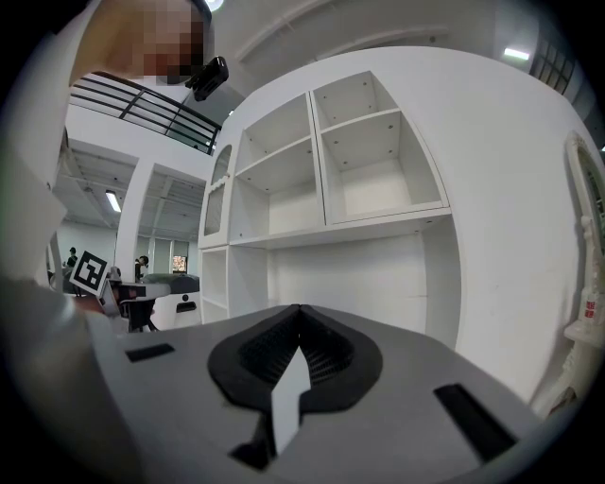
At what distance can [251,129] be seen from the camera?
647 mm

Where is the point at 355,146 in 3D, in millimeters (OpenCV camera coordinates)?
(189, -327, 439)

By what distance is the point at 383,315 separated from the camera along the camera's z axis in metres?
0.467

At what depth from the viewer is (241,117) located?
1520 millimetres

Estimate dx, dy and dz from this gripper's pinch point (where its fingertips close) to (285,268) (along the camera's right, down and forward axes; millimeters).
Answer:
(-83, 114, 647)

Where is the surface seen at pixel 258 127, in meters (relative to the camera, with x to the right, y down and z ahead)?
(-0.236, -0.595, 0.633)

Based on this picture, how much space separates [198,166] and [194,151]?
0.822ft

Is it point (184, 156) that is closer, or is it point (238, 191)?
point (238, 191)

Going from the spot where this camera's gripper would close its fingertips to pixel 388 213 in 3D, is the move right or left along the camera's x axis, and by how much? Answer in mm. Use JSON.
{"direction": "right", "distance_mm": 192}

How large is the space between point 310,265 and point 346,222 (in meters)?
0.394

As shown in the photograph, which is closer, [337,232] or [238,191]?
[337,232]

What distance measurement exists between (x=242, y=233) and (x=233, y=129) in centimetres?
190.5

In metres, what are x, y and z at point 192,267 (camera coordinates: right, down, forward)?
(-4.687, 1.238, 5.119)

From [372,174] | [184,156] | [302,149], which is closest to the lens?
[302,149]

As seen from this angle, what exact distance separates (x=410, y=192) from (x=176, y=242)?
7.431 metres

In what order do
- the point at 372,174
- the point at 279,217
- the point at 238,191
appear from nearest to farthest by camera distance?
the point at 372,174 < the point at 238,191 < the point at 279,217

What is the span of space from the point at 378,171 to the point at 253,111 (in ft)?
5.721

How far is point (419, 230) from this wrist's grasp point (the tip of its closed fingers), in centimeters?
46.9

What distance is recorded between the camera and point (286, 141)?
0.749 meters

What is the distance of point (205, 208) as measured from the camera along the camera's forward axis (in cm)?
68.3

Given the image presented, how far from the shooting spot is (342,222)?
0.327 metres

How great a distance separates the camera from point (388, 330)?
0.209ft

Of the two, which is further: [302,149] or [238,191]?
[238,191]

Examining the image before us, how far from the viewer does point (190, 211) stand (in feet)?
10.260

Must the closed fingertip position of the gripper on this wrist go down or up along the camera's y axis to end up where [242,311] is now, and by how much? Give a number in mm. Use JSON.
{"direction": "down", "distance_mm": 255}

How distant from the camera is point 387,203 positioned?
0.497 m

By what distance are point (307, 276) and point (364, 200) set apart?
428mm
